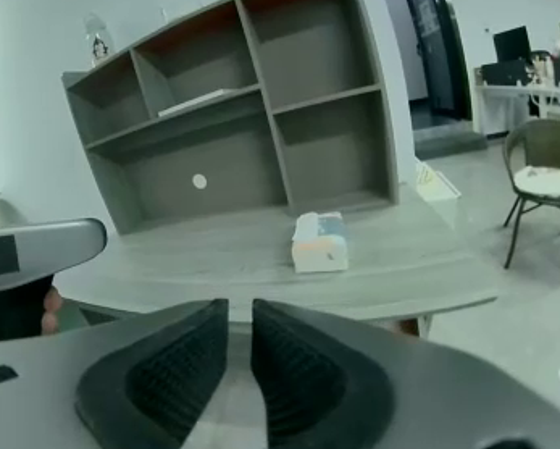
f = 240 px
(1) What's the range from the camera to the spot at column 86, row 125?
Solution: The distance between the lens and the spot at column 86, row 125 is 23.3in.
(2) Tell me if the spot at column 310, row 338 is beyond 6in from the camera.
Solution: No
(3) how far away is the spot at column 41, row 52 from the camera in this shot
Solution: The depth of the spot at column 41, row 52 is 21.4in.
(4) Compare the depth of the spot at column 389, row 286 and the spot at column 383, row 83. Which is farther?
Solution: Of the spot at column 389, row 286 and the spot at column 383, row 83, the one sitting further away is the spot at column 383, row 83.
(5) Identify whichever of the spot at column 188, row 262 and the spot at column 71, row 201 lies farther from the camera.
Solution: From the camera's viewpoint, the farther of the spot at column 188, row 262 and the spot at column 71, row 201 is the spot at column 71, row 201.
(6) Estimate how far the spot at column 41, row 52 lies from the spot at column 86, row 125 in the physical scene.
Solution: Taking depth into account, the spot at column 86, row 125 and the spot at column 41, row 52 are 19.7in apart.
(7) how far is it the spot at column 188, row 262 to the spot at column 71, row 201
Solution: The distance separating the spot at column 188, row 262 and the spot at column 71, row 201 is roughly 32.5in.
